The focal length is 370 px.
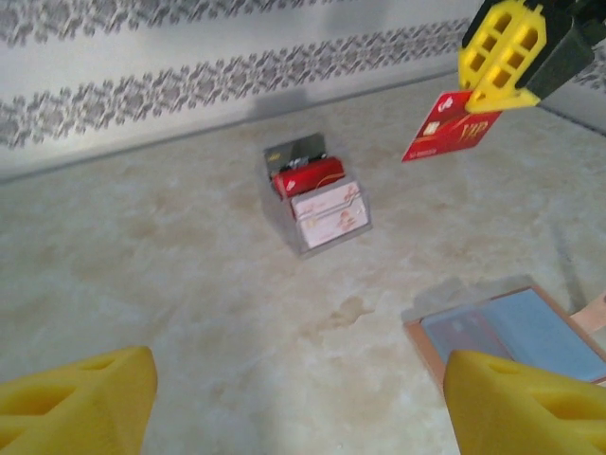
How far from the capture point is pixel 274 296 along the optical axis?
0.394 metres

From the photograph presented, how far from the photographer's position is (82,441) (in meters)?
0.065

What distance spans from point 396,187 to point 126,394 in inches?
19.49

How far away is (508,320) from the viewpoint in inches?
14.08

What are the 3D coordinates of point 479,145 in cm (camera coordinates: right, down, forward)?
(30.4, -14.1, 61.5)

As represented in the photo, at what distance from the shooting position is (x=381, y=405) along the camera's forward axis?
0.310 metres

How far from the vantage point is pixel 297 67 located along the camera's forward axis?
0.694m

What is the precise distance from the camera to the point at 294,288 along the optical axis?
40.1 cm

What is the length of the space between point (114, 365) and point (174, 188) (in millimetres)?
483

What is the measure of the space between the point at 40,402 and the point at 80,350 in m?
0.325

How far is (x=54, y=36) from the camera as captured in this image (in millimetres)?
497

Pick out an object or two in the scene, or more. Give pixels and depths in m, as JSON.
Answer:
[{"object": "thin red card", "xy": [452, 128], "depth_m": 0.248}]

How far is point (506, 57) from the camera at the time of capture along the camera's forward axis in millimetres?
206

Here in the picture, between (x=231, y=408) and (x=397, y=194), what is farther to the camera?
(x=397, y=194)

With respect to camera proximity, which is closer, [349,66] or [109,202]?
[109,202]

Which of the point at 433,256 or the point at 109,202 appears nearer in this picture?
the point at 433,256

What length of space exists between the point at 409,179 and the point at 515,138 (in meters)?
0.243

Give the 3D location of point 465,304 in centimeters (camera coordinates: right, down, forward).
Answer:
(17.2, 7.5, 37.8)
